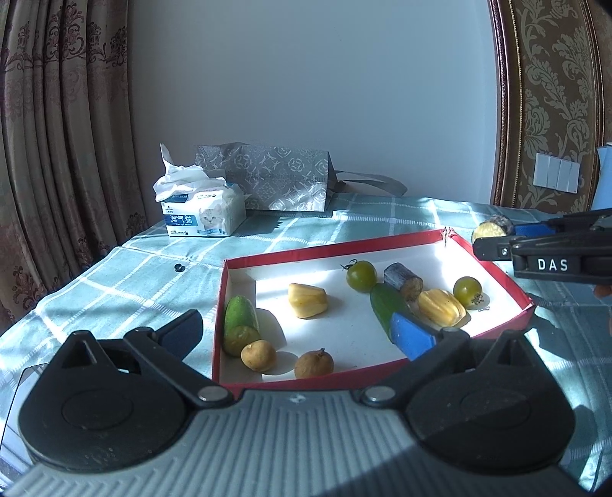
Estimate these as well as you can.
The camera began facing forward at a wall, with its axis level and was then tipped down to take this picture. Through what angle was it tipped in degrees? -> 28
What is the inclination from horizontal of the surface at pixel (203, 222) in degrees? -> 82
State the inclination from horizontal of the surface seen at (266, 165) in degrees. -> 83
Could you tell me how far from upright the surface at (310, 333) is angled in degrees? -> 89
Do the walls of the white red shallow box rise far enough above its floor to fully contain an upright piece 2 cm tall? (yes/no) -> yes
